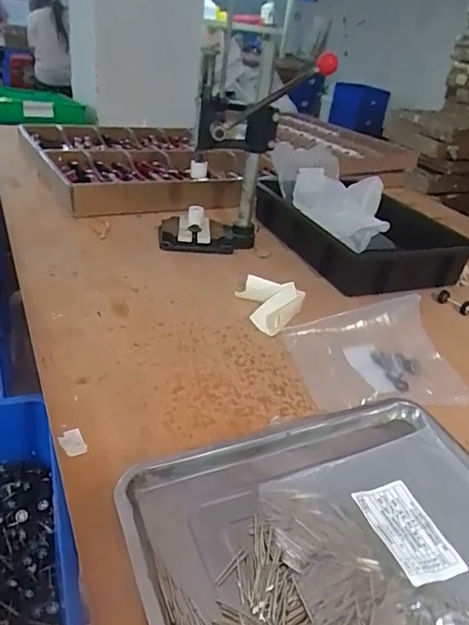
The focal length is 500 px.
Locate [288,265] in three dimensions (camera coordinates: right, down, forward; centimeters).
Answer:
(11.3, -9.7, 103.4)

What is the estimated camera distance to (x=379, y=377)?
28.31 inches

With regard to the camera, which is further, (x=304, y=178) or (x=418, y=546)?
(x=304, y=178)

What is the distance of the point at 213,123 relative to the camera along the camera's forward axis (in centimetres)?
88.8

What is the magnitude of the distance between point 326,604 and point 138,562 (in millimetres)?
161

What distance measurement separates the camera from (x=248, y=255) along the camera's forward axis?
3.431 feet

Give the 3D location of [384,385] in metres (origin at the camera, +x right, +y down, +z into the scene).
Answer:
(0.214, 0.104, 0.707)

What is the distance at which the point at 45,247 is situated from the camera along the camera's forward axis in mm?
1023

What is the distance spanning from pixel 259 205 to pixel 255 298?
1.315 ft

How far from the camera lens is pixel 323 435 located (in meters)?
0.575

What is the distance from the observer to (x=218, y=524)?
471 mm

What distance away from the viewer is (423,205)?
1643mm

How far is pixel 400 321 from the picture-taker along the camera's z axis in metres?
0.770

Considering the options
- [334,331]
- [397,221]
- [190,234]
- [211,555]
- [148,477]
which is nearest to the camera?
[211,555]

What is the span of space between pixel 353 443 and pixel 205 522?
202 mm

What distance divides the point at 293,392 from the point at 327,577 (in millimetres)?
264

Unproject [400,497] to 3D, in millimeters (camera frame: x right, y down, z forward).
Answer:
(165, 183, 491)

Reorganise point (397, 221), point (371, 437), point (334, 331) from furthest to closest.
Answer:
point (397, 221) → point (334, 331) → point (371, 437)

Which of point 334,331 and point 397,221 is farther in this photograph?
point 397,221

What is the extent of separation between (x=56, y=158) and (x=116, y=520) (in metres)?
1.129

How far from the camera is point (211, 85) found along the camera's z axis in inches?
35.93

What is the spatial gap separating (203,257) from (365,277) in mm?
327

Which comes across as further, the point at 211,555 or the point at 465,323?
the point at 465,323
